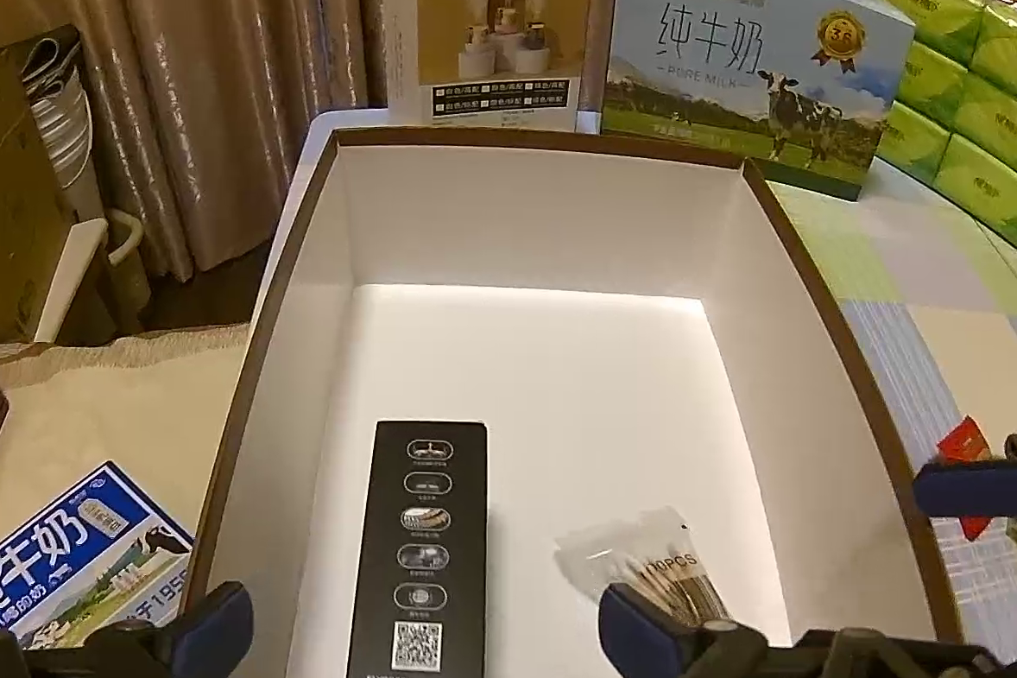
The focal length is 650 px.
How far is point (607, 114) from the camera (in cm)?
50.2
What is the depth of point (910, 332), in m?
0.390
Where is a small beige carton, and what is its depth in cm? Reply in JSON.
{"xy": [488, 52], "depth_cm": 40.2}
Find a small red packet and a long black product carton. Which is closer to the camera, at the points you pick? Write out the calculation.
Small red packet: pixel (963, 440), depth ≈ 29.7 cm
Long black product carton: pixel (419, 579), depth ≈ 21.0 cm
Comparison: 21.0 < 29.7
Closer to the camera: long black product carton
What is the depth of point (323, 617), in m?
0.282
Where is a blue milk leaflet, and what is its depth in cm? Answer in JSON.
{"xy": [65, 570], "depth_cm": 47.8}
